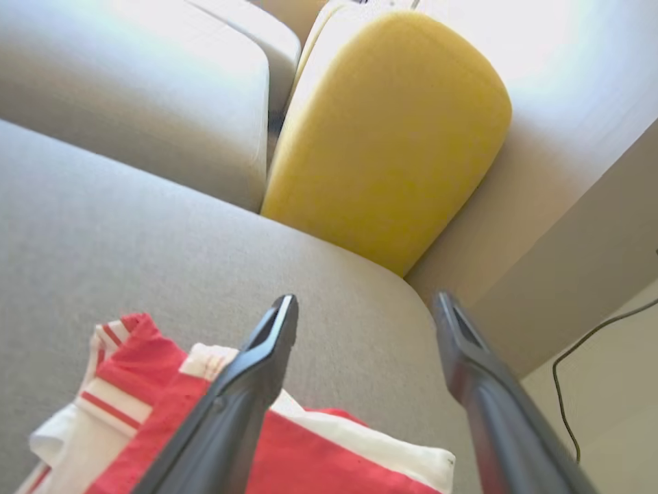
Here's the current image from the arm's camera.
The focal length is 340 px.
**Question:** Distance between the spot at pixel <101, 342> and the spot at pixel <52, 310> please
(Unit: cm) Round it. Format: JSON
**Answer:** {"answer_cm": 5}

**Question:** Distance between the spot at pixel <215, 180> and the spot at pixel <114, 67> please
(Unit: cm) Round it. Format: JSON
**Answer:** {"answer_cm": 23}

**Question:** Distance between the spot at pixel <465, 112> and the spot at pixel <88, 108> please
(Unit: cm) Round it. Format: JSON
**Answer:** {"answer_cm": 55}

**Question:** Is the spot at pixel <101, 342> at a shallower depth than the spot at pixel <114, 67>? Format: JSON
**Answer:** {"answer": true}

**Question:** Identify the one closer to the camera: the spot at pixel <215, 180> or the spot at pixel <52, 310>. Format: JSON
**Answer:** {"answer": "spot at pixel <52, 310>"}

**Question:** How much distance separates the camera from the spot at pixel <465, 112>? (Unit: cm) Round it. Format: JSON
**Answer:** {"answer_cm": 48}

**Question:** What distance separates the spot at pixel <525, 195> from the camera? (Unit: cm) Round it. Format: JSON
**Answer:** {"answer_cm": 47}

